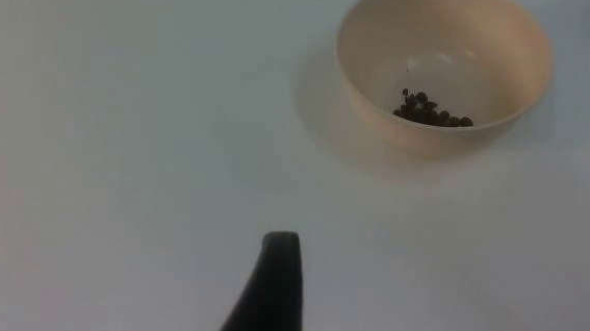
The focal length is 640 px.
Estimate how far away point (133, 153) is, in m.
0.484
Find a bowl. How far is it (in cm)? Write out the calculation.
Location: (452, 41)
Edges: (361, 115), (517, 3)
Size in the image = sqrt((517 - 361)^2 + (115 - 3)^2) = 192 px
True size: about 14.4 cm
Distance from the camera = focal length * true size / size in the image = 640 * 14.4 / 192 = 48.0 cm
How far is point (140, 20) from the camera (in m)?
0.580
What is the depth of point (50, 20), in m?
0.585
